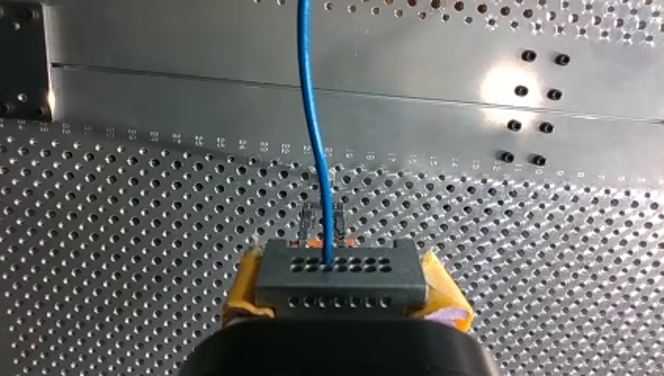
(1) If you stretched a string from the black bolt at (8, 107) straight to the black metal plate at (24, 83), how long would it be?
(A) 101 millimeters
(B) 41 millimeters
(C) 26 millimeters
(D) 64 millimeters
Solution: C
